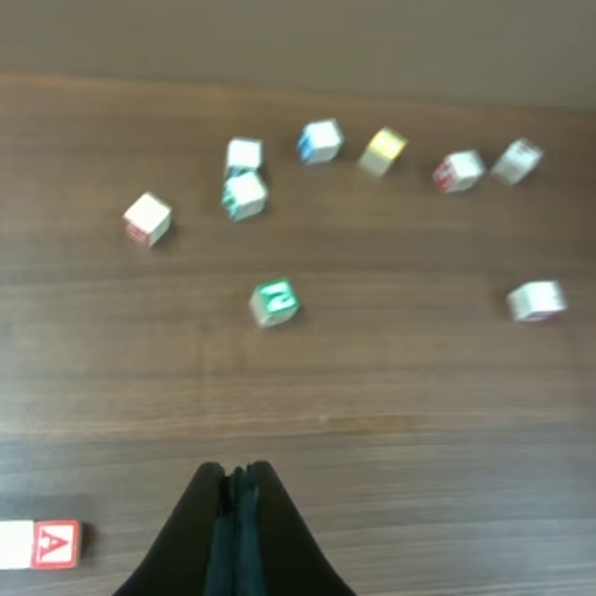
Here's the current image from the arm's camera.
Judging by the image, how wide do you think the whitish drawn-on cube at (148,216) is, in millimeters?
43 mm

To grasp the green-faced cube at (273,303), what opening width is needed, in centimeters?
4.2 cm

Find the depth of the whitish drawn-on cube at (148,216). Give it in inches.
18.9 in

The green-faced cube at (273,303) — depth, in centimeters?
46.5 cm

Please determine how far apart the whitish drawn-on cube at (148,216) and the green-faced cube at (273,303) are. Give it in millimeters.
137 mm

